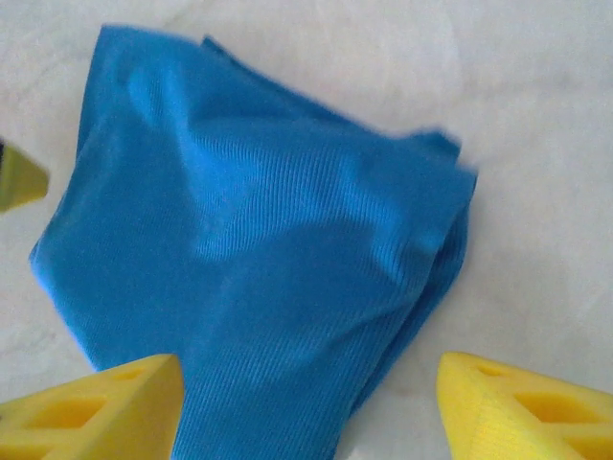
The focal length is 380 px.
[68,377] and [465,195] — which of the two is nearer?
[465,195]

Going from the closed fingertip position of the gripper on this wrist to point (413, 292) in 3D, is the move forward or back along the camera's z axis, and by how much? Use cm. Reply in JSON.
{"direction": "forward", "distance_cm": 3.2}

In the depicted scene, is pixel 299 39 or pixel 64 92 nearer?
pixel 299 39

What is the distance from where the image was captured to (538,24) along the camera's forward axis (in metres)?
0.14

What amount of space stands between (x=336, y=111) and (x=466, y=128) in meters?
0.06

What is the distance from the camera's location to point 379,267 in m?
0.12

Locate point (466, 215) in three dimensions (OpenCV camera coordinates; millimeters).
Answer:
(61, -6, 138)

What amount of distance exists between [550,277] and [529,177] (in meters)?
0.04

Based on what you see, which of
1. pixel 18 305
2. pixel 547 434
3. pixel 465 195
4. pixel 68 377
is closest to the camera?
pixel 547 434

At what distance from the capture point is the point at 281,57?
0.20 meters

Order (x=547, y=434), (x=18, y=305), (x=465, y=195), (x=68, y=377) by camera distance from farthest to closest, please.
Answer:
(x=18, y=305), (x=68, y=377), (x=465, y=195), (x=547, y=434)

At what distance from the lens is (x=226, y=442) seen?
0.455 ft

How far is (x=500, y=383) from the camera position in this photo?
0.07 meters

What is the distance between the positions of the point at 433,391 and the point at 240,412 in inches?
2.85

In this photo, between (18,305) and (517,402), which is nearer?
(517,402)

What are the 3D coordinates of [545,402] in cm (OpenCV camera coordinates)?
(4.6, 3.2, 7.0)

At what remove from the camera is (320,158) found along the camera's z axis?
133mm

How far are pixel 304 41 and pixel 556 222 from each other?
0.462 ft

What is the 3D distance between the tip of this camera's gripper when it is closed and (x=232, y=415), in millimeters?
63

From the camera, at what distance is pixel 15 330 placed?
28.9cm

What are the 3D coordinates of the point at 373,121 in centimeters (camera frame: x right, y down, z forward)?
(3.1, -4.9, 16.6)

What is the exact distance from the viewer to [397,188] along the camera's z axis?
0.12 meters

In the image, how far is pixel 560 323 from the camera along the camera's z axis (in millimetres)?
125

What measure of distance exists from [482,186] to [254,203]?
0.287ft

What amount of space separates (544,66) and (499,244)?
0.07 metres

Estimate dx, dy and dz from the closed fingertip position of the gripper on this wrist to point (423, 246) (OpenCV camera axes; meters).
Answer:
(0.037, -0.030, 0.027)

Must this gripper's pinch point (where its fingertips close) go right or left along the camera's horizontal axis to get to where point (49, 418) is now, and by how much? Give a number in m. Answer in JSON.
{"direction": "left", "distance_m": 0.048}
